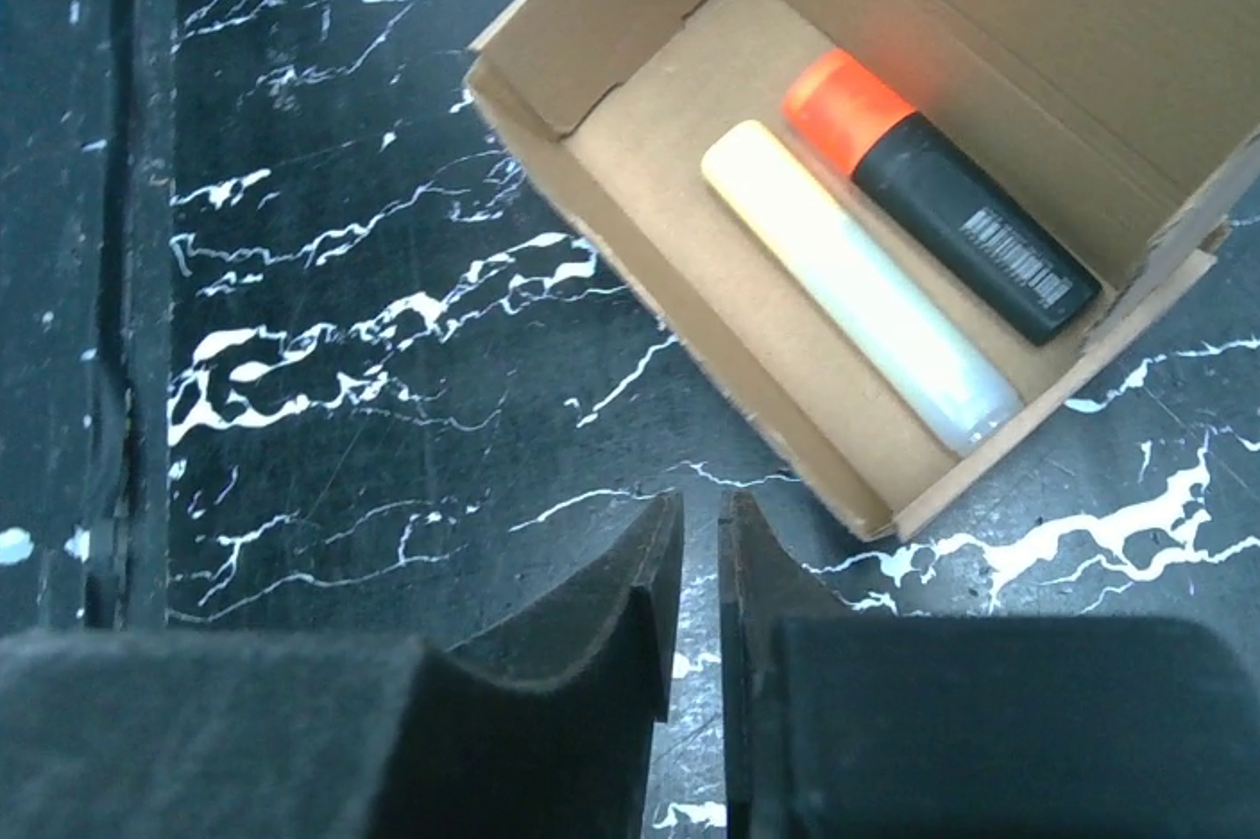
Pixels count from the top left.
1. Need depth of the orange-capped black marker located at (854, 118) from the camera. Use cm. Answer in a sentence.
Relative to the camera, the orange-capped black marker located at (854, 118) sits at a depth of 22.7 cm.
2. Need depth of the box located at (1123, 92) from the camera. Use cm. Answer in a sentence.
Relative to the camera, the box located at (1123, 92) sits at a depth of 15.1 cm.
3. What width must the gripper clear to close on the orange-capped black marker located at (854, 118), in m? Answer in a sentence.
The physical width of the orange-capped black marker located at (854, 118) comes out to 0.026 m.
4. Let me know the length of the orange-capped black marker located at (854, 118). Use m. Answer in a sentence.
The length of the orange-capped black marker located at (854, 118) is about 0.108 m.
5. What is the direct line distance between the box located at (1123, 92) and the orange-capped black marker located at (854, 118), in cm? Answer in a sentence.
Measured in 3D, the distance from the box located at (1123, 92) to the orange-capped black marker located at (854, 118) is 9.0 cm.
